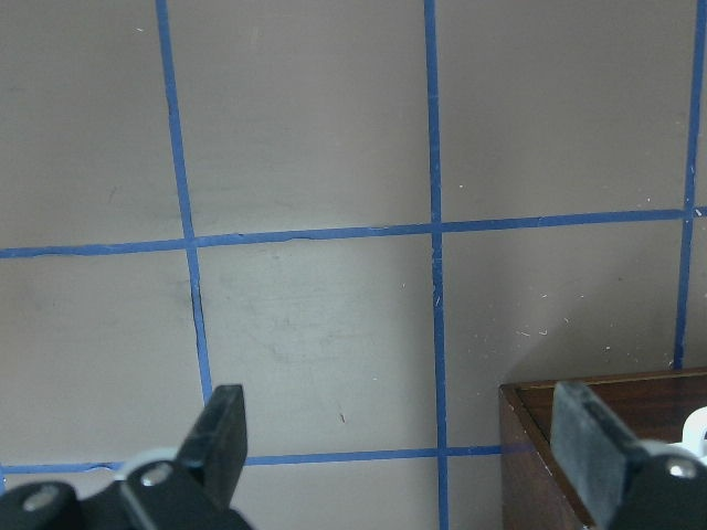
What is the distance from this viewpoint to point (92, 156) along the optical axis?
48.8 centimetres

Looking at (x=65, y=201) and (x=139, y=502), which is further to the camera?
(x=65, y=201)

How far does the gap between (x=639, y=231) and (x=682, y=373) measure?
0.150 meters

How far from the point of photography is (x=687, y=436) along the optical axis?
38.3 centimetres

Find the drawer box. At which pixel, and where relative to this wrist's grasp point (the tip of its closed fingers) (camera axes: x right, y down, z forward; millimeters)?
(652, 406), offset (247, 89, 299)

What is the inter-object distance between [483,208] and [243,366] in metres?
0.286

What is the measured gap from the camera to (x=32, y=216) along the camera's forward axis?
500 mm

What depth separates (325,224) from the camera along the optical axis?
49.8cm

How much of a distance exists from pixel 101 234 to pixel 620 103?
0.506m

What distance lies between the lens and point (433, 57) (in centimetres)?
46.7

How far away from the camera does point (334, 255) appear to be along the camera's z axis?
0.503 meters

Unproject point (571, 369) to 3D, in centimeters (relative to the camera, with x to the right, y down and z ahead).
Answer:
(21.1, 10.7, 52.1)

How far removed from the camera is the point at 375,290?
0.509 metres

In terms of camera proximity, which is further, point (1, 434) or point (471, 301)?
point (1, 434)

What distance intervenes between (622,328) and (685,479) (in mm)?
465

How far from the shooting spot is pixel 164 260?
50.6 centimetres

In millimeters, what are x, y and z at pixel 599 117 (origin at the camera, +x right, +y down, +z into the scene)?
(218, -135, 475)

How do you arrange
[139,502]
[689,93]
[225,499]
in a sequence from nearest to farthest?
[139,502] < [225,499] < [689,93]
